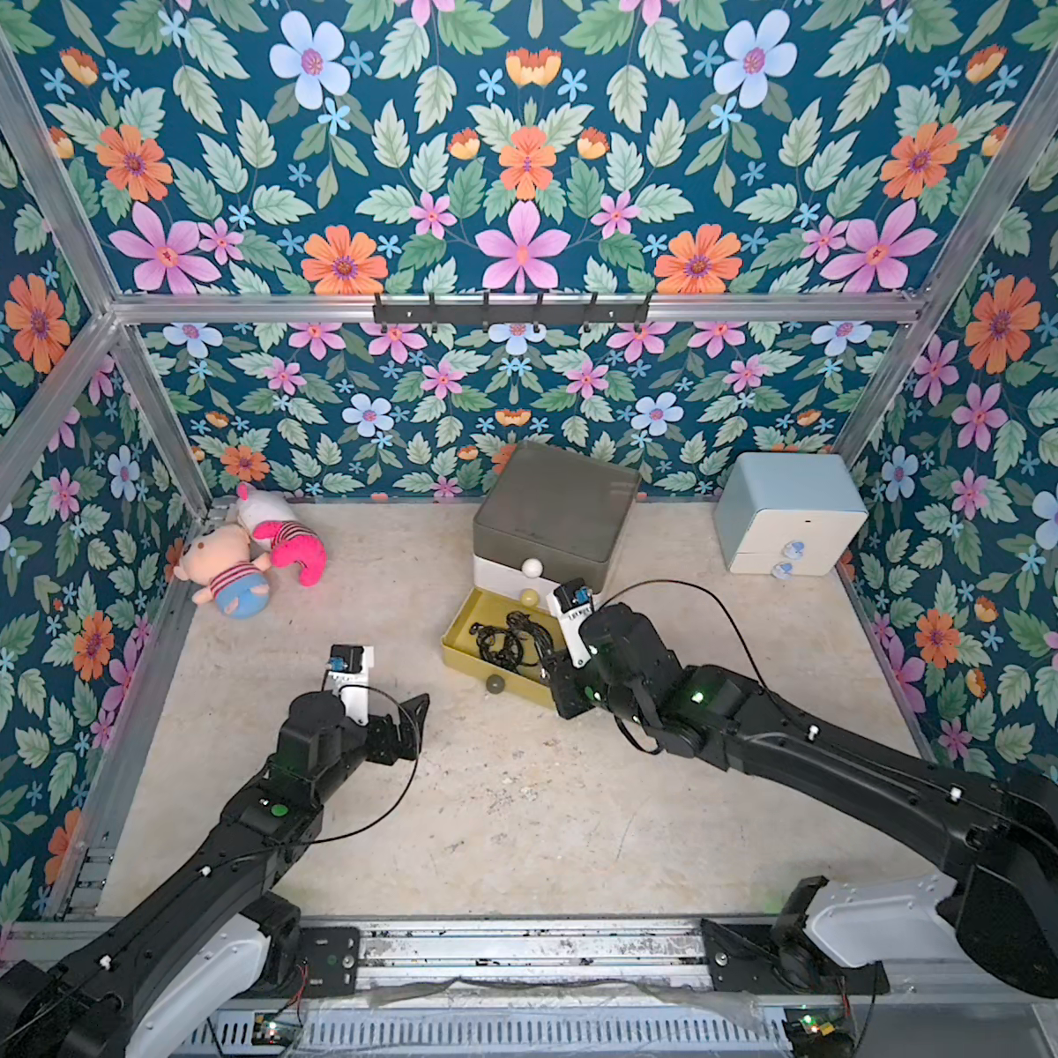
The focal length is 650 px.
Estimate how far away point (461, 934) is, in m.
0.786
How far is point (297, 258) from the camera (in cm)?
90.4
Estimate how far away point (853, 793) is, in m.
0.485
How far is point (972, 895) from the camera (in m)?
0.425
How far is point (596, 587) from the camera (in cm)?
91.3
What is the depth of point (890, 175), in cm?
82.7
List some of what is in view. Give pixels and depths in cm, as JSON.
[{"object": "blue pig plush toy", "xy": [218, 555], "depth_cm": 105.3}, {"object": "pink white plush toy", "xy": [272, 522], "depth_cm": 105.8}, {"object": "black hook rail", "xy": [538, 314], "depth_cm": 93.9}]
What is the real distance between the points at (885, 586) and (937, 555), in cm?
13.3
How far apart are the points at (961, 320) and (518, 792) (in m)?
0.909
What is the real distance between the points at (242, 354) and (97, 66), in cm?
37.9
